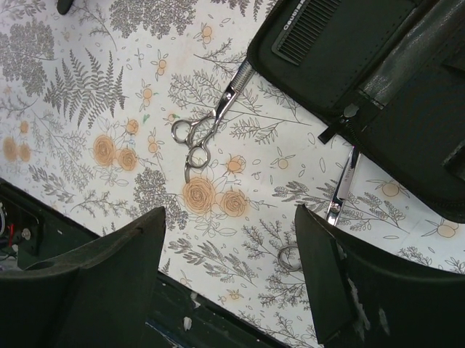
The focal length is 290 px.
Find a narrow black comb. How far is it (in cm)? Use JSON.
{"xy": [309, 19], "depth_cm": 22.4}
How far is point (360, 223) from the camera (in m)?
0.235
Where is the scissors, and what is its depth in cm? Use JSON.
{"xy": [341, 192], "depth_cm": 23.5}
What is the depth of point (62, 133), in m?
0.389
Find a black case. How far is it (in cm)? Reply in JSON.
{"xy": [388, 57], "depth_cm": 20.7}
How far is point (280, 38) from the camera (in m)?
0.232
